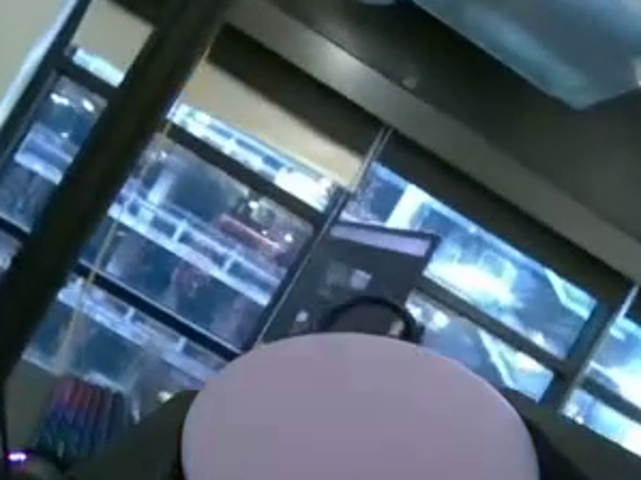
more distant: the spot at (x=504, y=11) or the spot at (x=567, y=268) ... spot at (x=567, y=268)
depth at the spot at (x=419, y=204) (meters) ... 3.67
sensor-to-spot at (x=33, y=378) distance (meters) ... 1.25
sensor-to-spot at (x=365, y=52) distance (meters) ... 3.50
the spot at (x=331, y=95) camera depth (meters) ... 3.64
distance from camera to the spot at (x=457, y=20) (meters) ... 3.22
